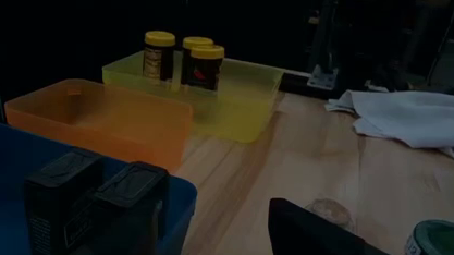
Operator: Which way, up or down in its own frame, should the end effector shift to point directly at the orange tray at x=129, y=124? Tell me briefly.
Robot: Shift down.
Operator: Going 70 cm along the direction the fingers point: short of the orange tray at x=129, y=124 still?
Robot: No.
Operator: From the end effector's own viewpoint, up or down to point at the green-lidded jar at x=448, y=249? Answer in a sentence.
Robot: As shown by the wrist cam, the gripper reaches the green-lidded jar at x=448, y=249 in aim by moving down.
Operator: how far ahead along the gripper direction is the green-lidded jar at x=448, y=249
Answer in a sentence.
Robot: Along the gripper's pointing direction, the green-lidded jar at x=448, y=249 lies ahead of the fingertips by 5.4 cm.
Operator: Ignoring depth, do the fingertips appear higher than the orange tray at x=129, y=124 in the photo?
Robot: No.
